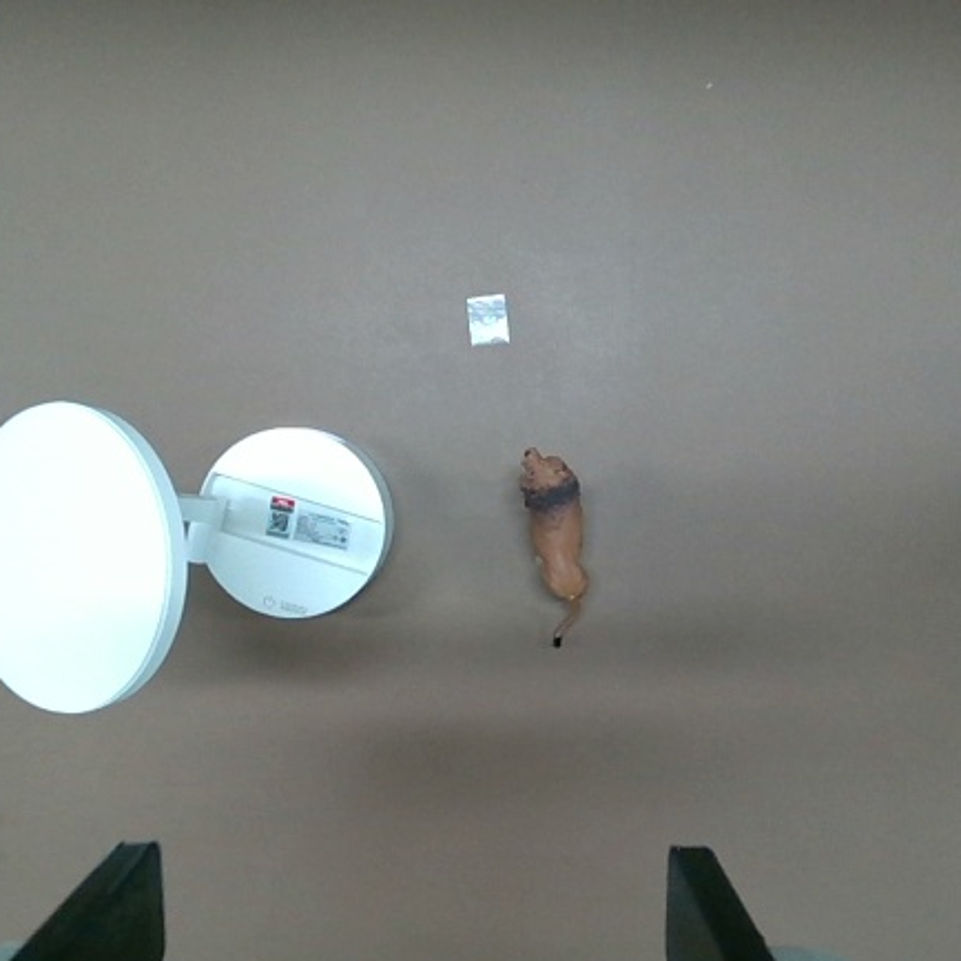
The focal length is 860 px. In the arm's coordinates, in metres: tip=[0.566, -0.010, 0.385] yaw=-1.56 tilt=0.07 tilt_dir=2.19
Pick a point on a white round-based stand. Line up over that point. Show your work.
White round-based stand: at (78, 552)
Where the gripper would land: (490, 560)
Error right in the image ≈ -0.145 m
Error up in the image ≈ 0.040 m
Image right, in the arm's axes = (cos(yaw), sin(yaw)) = (cos(-1.56), sin(-1.56)) = (0.011, -1.000)
Image up, in the arm's axes = (-sin(yaw), cos(yaw)) = (1.000, 0.011)
Move = error right · image right + error up · image up = -0.145 · (0.011, -1.000) + 0.040 · (1.000, 0.011) = (0.038, 0.145) m
Target = tip + move = (0.566, -0.010) + (0.038, 0.145) = (0.604, 0.135) m
Length of the move = √(0.038² + 0.145²) = 0.150 m
Already lined up (within 0.02 m)? 0.150 ≥ 0.02, so no
